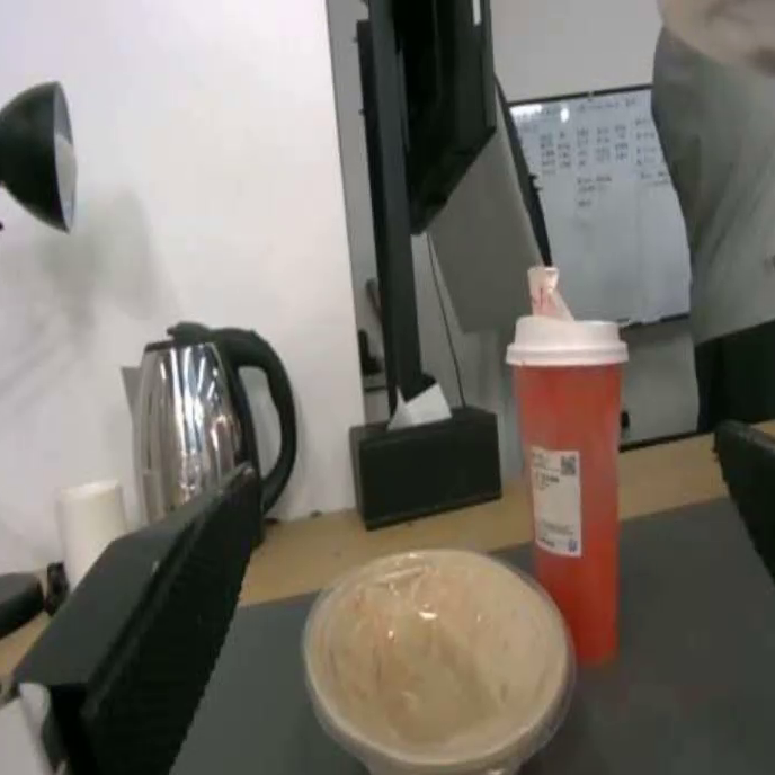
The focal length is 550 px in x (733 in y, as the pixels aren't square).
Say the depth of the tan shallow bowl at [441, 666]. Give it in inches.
14.7 inches.
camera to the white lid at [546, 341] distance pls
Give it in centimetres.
36.8 centimetres.
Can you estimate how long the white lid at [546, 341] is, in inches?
2.9 inches.
